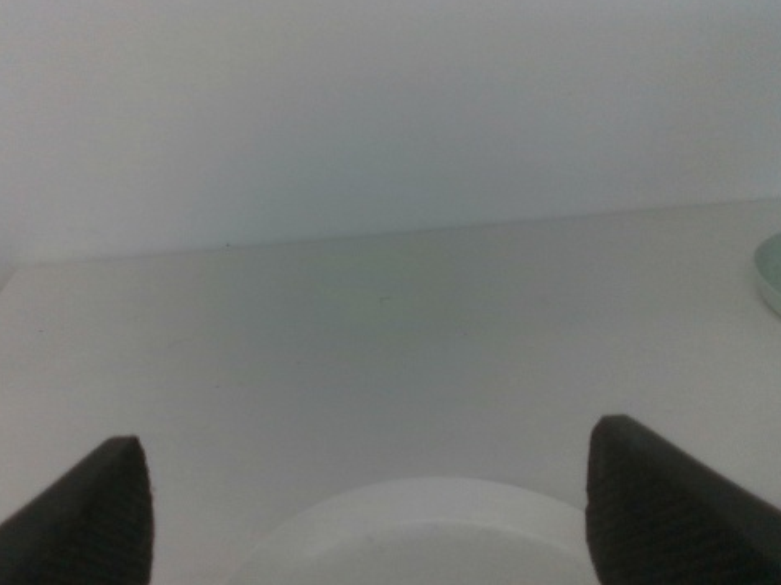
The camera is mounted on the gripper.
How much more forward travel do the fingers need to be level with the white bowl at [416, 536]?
It's 17.9 cm.
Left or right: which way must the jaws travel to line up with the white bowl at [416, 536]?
For the white bowl at [416, 536], it's right.
